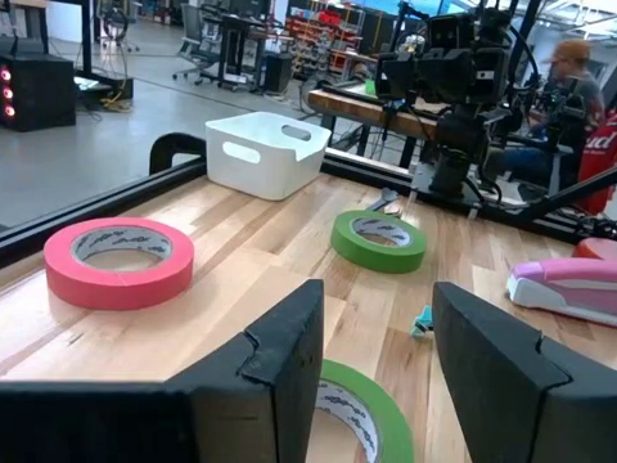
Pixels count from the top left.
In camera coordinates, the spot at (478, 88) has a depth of 50.7 cm.
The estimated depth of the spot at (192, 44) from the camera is 479.4 cm.
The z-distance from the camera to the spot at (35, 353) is 29.9 cm.
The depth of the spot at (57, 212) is 44.7 cm.
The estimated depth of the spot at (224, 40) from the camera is 454.8 cm.
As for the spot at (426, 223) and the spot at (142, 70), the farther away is the spot at (142, 70).
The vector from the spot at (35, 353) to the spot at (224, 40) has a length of 480.1 cm.
